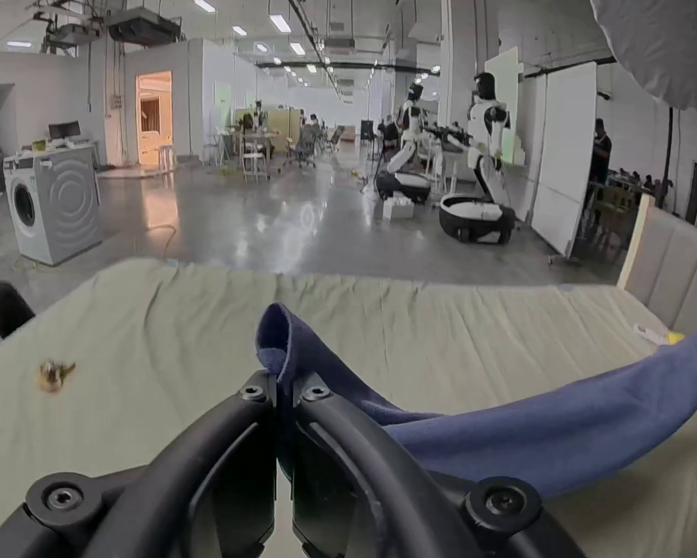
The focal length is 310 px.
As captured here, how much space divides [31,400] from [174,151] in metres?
6.906

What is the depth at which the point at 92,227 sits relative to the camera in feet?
6.130

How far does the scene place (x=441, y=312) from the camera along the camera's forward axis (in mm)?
832

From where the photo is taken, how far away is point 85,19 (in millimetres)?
3155

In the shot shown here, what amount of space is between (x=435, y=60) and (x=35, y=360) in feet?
26.829

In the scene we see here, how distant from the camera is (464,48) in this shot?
454.8 cm

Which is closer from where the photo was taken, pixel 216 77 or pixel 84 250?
pixel 84 250

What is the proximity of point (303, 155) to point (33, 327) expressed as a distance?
617.9 centimetres

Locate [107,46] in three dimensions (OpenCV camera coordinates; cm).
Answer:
(-518.3, -514.4, 403.3)

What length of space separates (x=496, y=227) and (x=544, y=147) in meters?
1.221

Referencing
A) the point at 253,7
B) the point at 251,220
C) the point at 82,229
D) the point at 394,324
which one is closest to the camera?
the point at 394,324

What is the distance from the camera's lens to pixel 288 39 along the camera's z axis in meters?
5.801

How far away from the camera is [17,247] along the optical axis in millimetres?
1670

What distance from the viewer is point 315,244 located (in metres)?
2.554

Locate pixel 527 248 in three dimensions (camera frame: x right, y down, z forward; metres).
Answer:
(1.793, -0.242, 2.799)

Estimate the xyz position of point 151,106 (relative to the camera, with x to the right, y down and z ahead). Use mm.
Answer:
(-4367, -3892, 5283)

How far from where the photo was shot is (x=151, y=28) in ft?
13.044

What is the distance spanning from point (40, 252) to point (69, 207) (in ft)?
1.432

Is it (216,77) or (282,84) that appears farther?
(282,84)

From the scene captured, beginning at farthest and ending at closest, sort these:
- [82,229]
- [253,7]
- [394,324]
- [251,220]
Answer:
[253,7] > [251,220] > [82,229] > [394,324]

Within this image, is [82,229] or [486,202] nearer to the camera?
[82,229]

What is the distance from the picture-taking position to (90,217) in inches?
71.93

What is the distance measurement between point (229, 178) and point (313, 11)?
4932 mm
